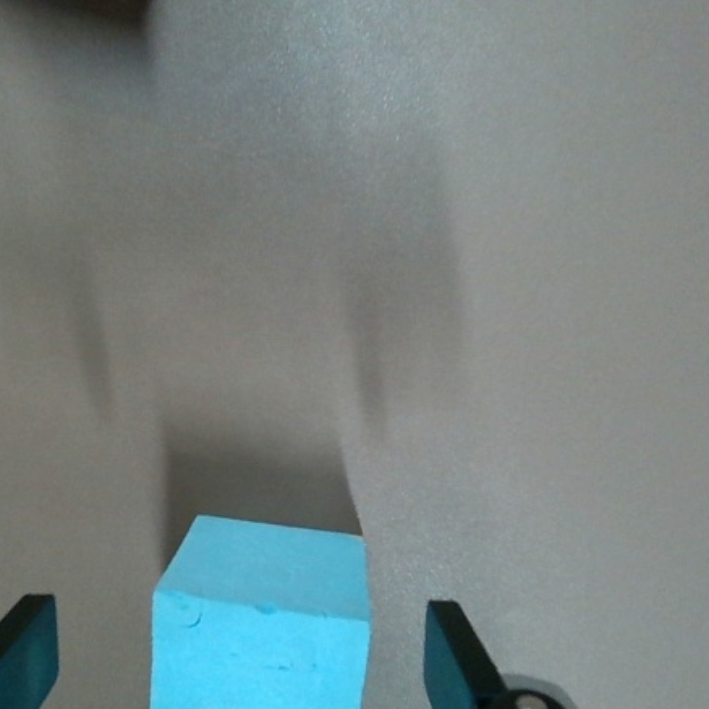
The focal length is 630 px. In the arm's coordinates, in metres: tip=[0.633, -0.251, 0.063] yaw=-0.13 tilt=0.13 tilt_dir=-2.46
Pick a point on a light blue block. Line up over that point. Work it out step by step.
Light blue block: at (261, 615)
Where the gripper would land: (247, 612)
Offset right in the image ≈ 0.004 m
Offset up in the image ≈ 0.000 m
Image right, in the arm's axes = (cos(yaw), sin(yaw)) = (cos(-0.13), sin(-0.13)) = (0.992, -0.130)
Image up, in the arm's axes = (-sin(yaw), cos(yaw)) = (0.130, 0.992)
Move = offset right × image right + offset up × image up = 0.004 × (0.992, -0.130) + 0.000 × (0.130, 0.992) = (0.004, -0.001) m
New position = tip + move = (0.633, -0.251) + (0.004, -0.001) = (0.637, -0.252) m
Distance to move = √(0.004² + (-0.001)²) = 0.004 m
Already lined up (within 0.02 m)? 0.004 < 0.02, so yes
